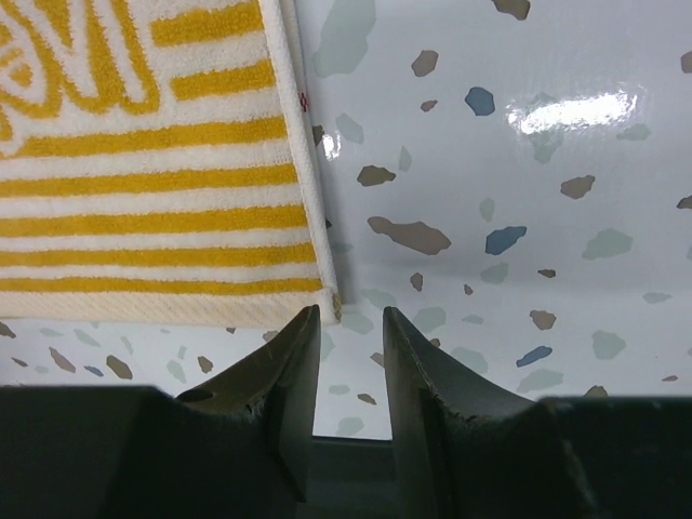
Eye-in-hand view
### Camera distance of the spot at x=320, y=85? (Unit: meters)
0.14

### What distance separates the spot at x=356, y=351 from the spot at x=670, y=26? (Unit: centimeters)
16

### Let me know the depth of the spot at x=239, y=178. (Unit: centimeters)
16

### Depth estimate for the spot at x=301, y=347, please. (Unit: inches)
4

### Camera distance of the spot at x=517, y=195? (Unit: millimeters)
143

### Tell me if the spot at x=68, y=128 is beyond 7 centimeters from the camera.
yes

